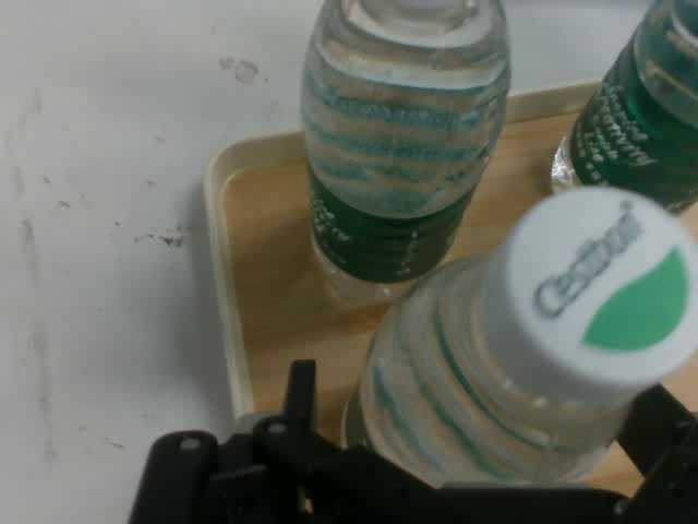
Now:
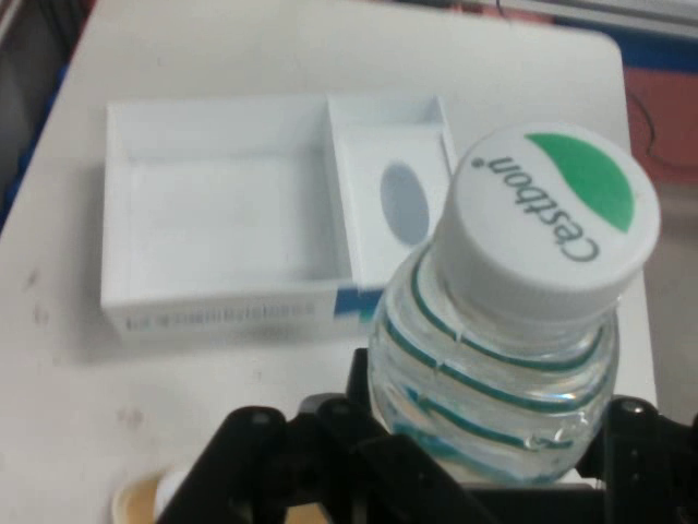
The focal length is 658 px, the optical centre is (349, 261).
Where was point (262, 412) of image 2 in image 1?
on the gripper
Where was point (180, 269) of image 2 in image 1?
out of view
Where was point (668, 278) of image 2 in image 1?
out of view
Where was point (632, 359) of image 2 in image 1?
out of view
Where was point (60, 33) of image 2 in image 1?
out of view
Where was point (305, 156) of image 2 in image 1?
out of view
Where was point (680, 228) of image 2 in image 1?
out of view
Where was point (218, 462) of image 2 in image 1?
on the gripper
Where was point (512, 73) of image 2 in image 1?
out of view
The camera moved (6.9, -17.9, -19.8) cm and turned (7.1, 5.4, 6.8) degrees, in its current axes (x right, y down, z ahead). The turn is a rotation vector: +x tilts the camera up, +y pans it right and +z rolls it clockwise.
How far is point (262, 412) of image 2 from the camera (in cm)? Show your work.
In image 1: it moves with the camera, so can't triangulate
Depth by eye ≈ 12.8 cm
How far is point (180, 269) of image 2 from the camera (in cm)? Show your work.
In image 1: out of view, so can't triangulate
Depth by eye ≈ 59.7 cm
